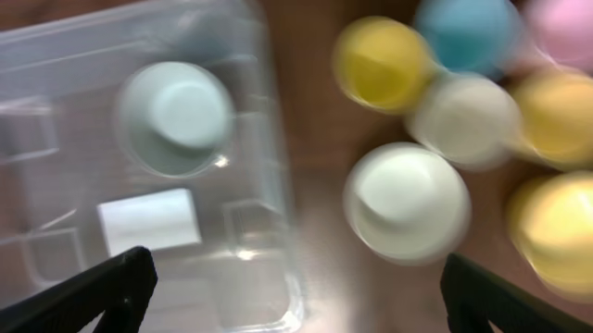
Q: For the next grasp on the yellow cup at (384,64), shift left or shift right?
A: Right
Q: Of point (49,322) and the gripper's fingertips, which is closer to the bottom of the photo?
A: Point (49,322)
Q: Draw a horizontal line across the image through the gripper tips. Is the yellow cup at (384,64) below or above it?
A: Above
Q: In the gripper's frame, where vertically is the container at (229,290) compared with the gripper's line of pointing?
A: Down: 23.6 cm
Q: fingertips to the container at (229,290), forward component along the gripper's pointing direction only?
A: Around 21.1 cm
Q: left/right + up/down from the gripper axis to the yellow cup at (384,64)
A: Right: 8.2 cm; up: 4.1 cm
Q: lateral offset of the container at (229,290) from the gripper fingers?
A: Left: 8.4 cm
